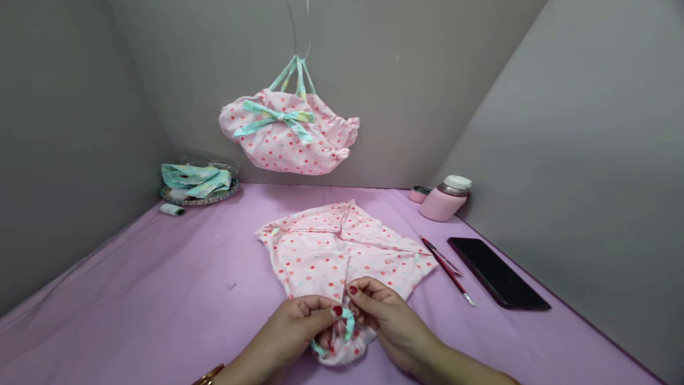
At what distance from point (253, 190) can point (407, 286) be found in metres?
0.474

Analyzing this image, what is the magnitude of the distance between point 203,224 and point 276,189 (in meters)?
0.233

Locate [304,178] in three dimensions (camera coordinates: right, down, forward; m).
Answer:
(-0.123, -0.059, 0.606)

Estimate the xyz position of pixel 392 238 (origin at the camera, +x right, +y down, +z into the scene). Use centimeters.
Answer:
(10.4, 12.9, 41.9)

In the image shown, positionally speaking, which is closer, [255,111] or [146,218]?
[255,111]

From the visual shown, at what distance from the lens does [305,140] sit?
31.8 centimetres

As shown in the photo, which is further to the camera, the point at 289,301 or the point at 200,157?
the point at 200,157

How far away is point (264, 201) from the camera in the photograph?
49.2 centimetres

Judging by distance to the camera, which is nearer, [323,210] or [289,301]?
[289,301]

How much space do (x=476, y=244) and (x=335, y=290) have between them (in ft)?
1.177

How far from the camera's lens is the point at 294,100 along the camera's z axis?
12.91 inches

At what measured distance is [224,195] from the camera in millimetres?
440

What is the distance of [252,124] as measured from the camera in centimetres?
33.4

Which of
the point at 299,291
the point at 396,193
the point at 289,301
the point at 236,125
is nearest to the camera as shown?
the point at 289,301

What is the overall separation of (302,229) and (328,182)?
27.6 centimetres

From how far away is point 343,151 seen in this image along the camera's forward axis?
0.433 m

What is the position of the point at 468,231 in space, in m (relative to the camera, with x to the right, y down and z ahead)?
(0.307, 0.128, 0.509)

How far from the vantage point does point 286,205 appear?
1.619ft

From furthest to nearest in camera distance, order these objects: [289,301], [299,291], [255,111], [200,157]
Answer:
[200,157] > [255,111] > [299,291] > [289,301]

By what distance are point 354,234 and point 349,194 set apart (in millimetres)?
222

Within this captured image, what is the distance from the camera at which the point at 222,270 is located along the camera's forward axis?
29.6cm

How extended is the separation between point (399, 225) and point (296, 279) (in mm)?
295

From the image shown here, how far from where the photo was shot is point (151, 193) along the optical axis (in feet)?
1.345
